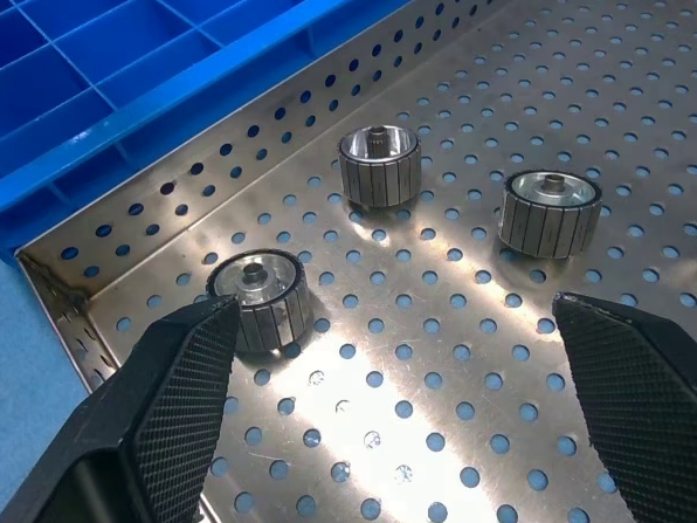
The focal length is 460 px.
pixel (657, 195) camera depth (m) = 0.216
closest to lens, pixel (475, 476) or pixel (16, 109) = pixel (475, 476)
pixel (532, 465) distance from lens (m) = 0.160
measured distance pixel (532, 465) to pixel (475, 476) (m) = 0.020
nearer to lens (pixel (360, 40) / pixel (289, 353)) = pixel (289, 353)
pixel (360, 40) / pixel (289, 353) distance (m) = 0.158
